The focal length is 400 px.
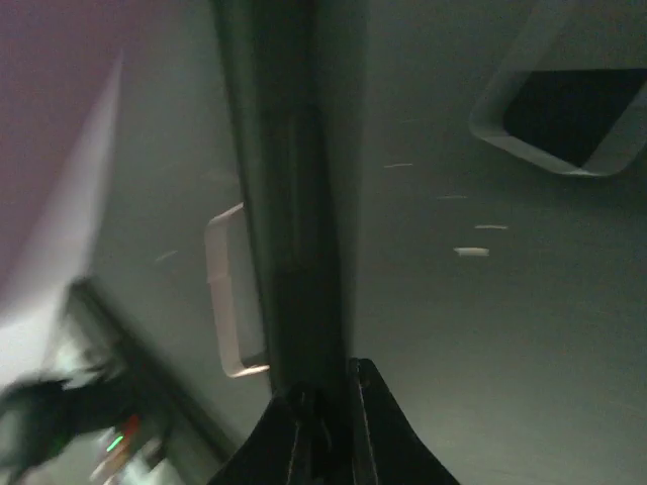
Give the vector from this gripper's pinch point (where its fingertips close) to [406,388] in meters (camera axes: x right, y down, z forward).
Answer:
(0.054, 0.061, 0.161)

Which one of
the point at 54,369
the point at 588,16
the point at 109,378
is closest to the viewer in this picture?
the point at 588,16

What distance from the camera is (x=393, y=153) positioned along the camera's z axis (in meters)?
0.283

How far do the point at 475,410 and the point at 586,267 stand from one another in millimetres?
100

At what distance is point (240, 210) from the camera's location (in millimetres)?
392

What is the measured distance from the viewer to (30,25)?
1.814 feet

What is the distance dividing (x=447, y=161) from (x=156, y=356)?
1.322 ft

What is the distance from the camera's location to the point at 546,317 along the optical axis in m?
0.209

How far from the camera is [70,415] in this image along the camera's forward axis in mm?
414

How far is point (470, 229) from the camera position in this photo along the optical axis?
0.789 feet

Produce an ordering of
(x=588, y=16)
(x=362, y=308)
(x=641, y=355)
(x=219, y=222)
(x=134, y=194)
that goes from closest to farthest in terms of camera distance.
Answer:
(x=641, y=355), (x=588, y=16), (x=362, y=308), (x=219, y=222), (x=134, y=194)

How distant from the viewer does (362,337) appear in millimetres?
283

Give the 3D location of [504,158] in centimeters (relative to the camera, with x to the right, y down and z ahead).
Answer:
(10.9, -5.0, 23.2)

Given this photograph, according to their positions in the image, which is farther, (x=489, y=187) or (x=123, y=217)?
(x=123, y=217)

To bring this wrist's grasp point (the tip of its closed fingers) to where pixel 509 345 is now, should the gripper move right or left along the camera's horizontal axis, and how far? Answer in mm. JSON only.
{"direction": "right", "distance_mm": 103}

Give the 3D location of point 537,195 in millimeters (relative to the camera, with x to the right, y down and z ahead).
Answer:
(121, -27, 218)

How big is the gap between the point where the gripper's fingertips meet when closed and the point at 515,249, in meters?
0.169

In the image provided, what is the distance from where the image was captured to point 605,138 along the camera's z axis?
196 mm

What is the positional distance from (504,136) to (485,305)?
0.100 m

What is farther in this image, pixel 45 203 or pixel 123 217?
pixel 45 203

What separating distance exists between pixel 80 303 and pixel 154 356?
0.269m

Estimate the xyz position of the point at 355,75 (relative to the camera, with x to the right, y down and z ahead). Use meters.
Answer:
(0.028, -0.133, 0.311)

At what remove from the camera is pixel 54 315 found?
70.1 centimetres

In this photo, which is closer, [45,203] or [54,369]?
[45,203]

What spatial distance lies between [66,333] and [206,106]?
0.500m

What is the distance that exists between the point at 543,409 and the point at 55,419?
43.8 cm

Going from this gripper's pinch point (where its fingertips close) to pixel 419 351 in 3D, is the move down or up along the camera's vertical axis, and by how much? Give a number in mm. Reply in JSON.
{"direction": "down", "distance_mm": 36}
